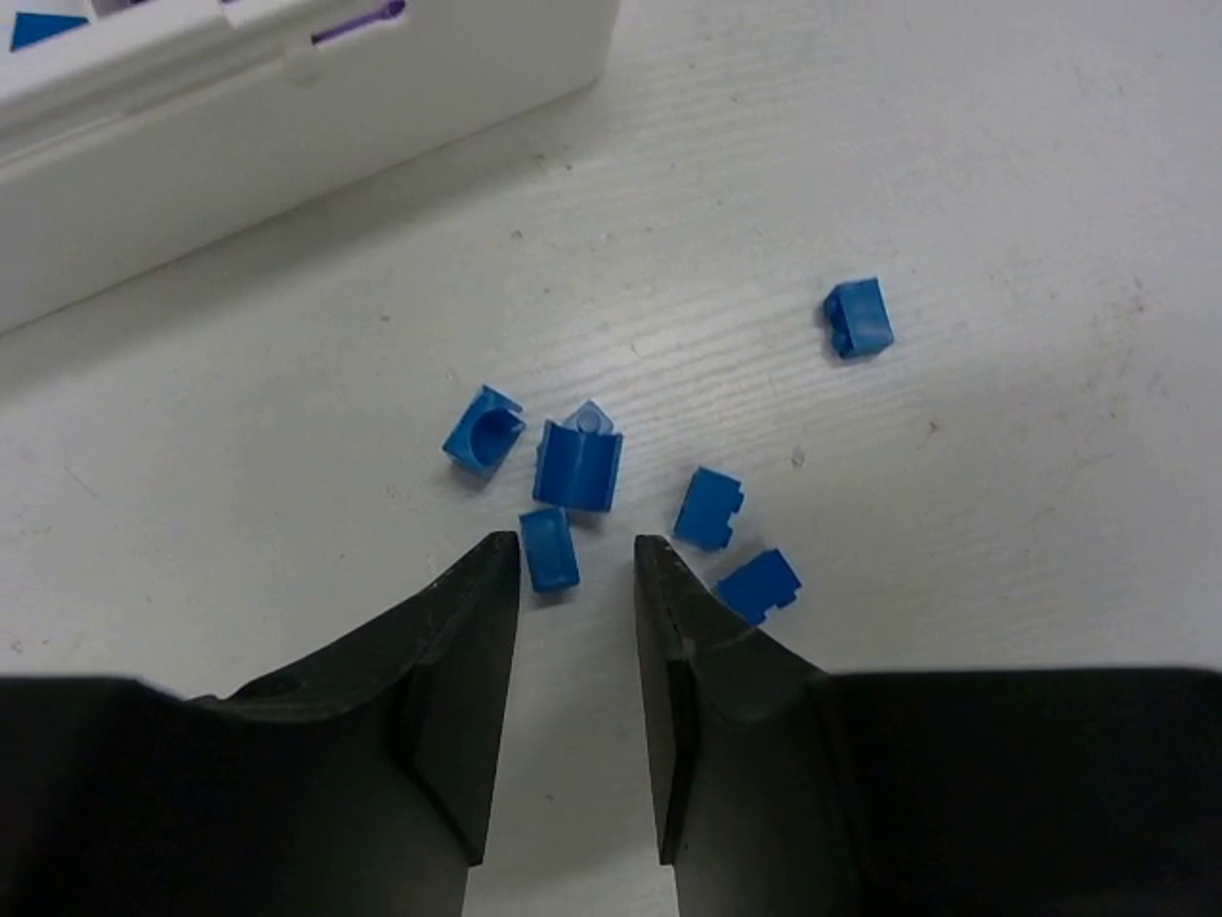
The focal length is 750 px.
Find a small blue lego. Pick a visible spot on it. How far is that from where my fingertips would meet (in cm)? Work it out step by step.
Where the fingertips would meet: pixel (586, 551), depth ~ 14.9 cm
Small blue lego: pixel (715, 495), depth ~ 15.9 cm
Forward = object depth - fingertip depth = 15.9 - 14.9 = 1.0 cm
Right of the fingertips ~ 2.7 cm
Down from the fingertips ~ -1.1 cm
Total distance = sqrt(forward**2 + right**2 + down**2) = sqrt(1.0**2 + 2.7**2 + (-1.1)**2) = 3.1 cm
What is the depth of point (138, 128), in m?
0.124
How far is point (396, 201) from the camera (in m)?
0.173
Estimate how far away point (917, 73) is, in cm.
18.7
